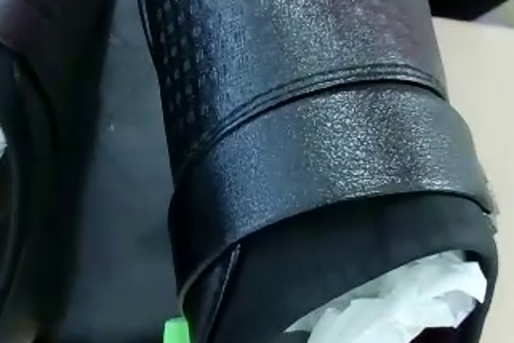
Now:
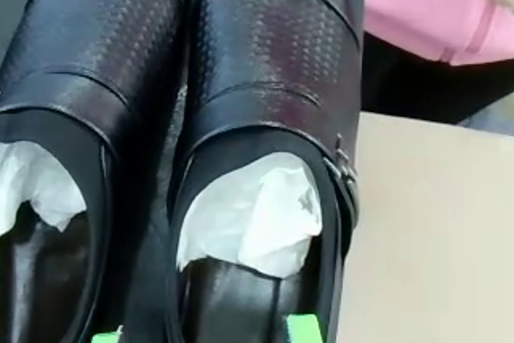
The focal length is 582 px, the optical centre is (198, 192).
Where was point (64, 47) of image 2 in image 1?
out of view
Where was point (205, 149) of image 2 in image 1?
moved
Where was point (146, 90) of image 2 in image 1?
out of view
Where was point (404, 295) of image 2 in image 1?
hidden
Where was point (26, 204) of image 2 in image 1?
out of view
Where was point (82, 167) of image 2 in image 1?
out of view
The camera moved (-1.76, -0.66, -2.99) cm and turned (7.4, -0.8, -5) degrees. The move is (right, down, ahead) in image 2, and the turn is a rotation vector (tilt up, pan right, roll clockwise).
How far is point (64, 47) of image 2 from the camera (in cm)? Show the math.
Same point in image 1: out of view, so can't triangulate
Estimated depth ≈ 23.6 cm
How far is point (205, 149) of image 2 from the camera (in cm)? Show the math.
Same point in image 1: it moved, so can't triangulate
Estimated depth ≈ 20.6 cm
